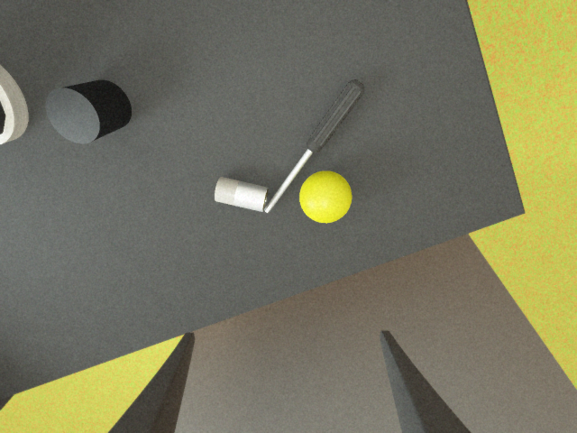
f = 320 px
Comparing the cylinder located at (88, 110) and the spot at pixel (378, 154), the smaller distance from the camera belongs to the cylinder located at (88, 110).
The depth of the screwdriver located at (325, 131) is 11.1 inches.
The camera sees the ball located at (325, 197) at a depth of 11.0 inches.
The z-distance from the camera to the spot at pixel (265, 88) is 11.2 inches.
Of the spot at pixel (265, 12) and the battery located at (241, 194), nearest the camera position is the spot at pixel (265, 12).
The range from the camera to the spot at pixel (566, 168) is 45.0 inches.
